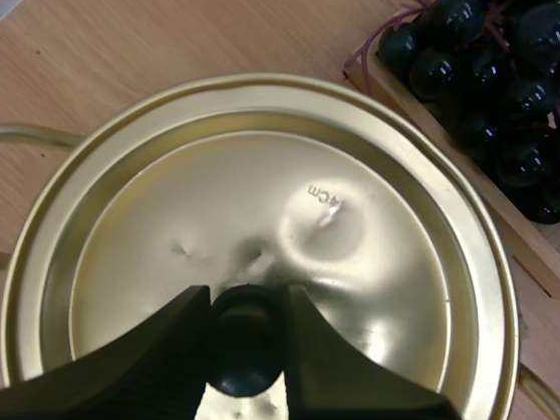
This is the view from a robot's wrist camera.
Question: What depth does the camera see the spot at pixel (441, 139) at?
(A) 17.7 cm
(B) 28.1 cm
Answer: A

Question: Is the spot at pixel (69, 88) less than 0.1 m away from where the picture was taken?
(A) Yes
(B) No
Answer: B

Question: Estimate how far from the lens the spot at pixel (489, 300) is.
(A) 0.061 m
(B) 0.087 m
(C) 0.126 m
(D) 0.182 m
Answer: C

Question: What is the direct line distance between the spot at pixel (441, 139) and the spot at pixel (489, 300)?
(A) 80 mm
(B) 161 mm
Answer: A

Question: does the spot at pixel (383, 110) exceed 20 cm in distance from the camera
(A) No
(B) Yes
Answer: A

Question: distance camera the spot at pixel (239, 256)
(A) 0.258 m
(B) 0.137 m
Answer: B

